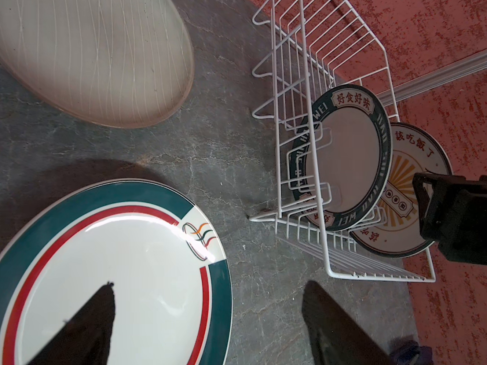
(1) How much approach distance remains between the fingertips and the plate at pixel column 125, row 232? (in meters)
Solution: about 0.104 metres
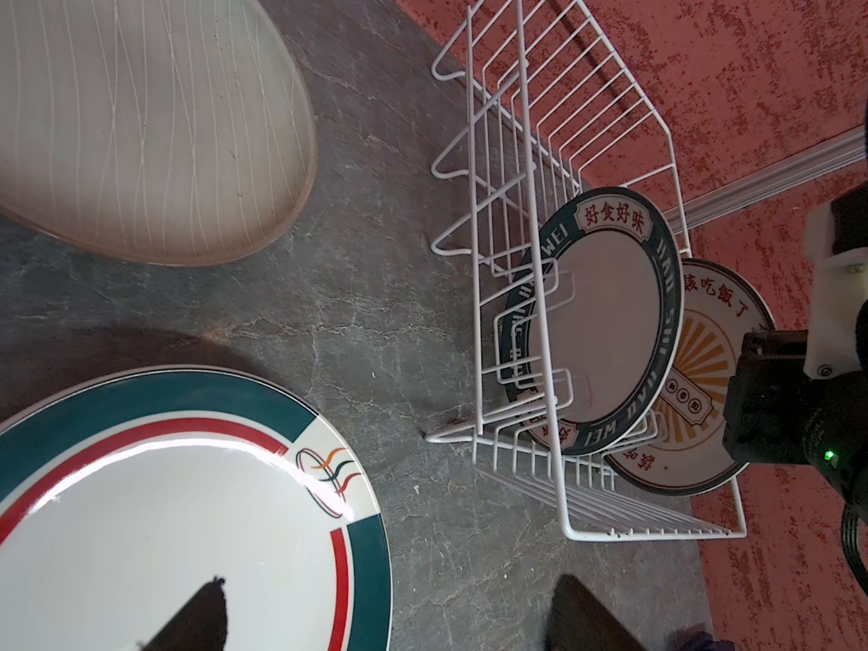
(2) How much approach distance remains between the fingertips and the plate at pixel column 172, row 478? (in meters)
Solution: about 0.086 metres
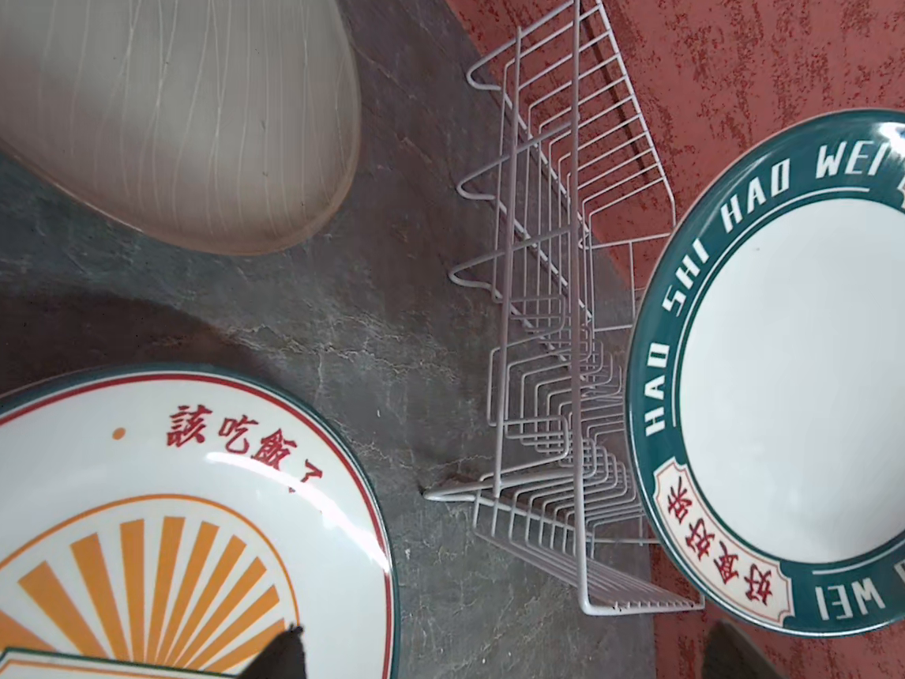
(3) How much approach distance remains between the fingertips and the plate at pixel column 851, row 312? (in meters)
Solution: about 0.128 metres
